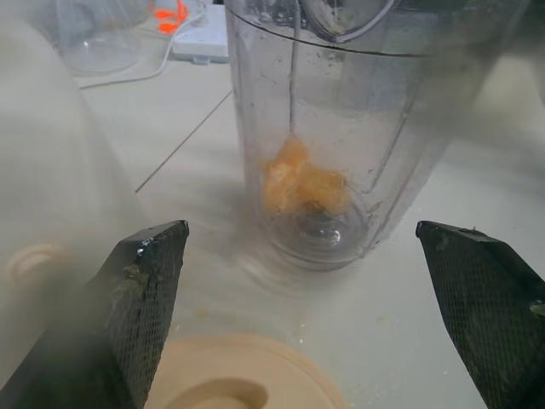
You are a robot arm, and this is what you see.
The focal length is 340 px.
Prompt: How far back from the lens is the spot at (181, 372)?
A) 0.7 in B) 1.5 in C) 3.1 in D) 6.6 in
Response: D

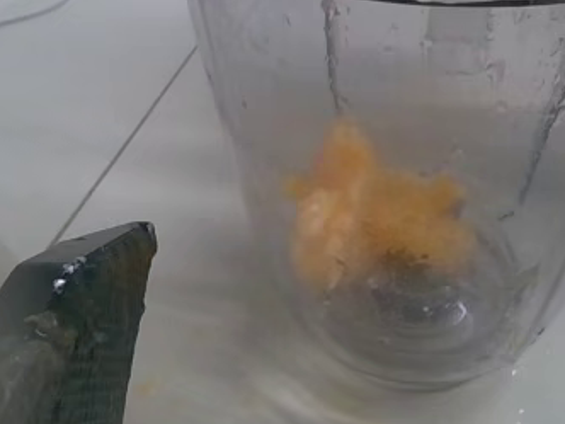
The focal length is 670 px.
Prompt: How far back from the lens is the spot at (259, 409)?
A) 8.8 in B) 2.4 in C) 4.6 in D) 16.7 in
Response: A

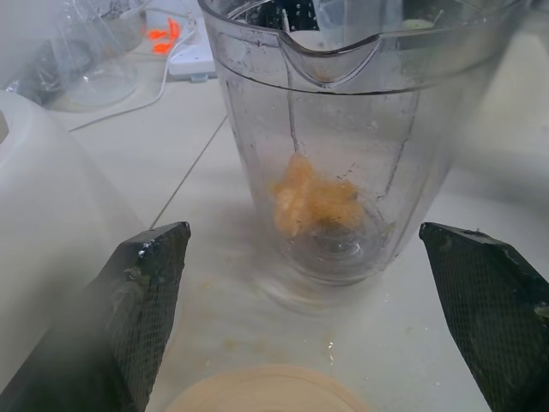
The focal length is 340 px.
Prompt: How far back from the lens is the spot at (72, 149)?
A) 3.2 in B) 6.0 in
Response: B

